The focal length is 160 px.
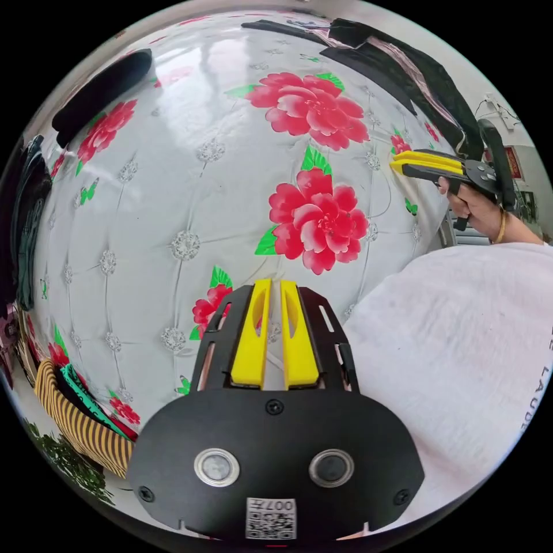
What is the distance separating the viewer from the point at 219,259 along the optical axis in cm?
19.4

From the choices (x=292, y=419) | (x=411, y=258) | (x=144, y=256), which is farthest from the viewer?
(x=411, y=258)

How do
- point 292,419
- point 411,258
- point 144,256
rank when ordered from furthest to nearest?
point 411,258
point 144,256
point 292,419

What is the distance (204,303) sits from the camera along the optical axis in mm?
198

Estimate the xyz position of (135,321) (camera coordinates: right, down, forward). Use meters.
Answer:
(-0.213, 0.061, 0.181)

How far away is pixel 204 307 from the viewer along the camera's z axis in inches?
7.79

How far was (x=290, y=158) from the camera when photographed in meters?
0.19

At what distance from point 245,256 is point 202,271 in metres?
0.06

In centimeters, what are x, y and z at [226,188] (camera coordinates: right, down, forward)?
(-6.7, -11.9, 18.2)

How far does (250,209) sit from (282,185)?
56mm

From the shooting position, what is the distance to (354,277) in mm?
229

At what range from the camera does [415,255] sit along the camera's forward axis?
0.820ft

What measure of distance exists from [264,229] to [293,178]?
0.08m

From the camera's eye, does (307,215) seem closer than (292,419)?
No

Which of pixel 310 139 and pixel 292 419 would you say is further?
pixel 310 139

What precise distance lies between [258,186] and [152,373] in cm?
33.2

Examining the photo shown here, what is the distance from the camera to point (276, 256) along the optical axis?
0.21 meters

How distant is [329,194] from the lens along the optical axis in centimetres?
20.5

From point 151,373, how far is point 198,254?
0.22 metres

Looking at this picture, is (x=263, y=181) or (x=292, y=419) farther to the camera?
(x=263, y=181)

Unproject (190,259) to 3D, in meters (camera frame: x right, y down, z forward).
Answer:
(-0.111, -0.027, 0.187)

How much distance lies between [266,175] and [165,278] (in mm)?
191

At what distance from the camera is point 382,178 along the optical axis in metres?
0.22
